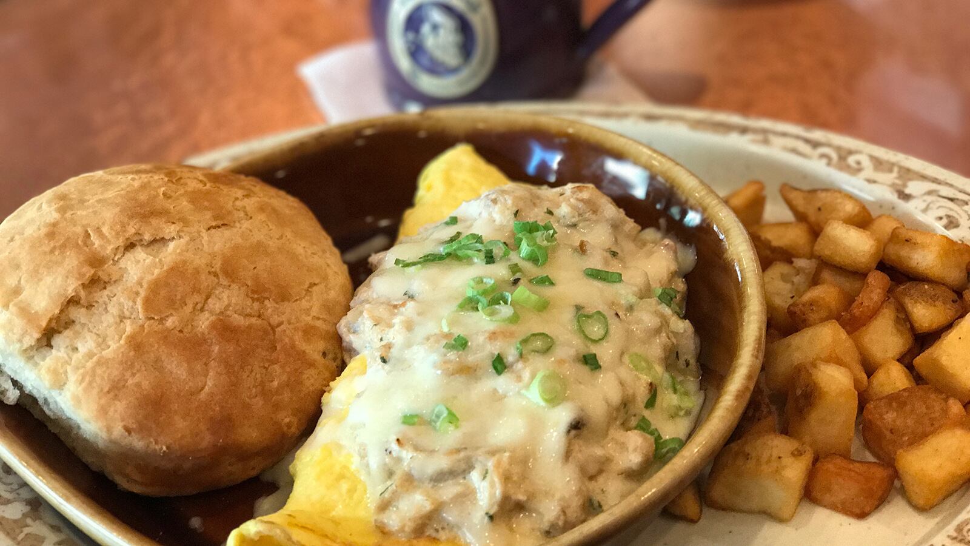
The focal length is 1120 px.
the crispy potato cube at (759, 476)_width: 1.0 in
point-to-point distance the crispy potato cube at (759, 476)–the white paper napkin at (367, 96): 10.5 in
lens-to-crispy potato cube at (759, 476) distance: 10.2 in
depth of the white paper napkin: 18.4 in
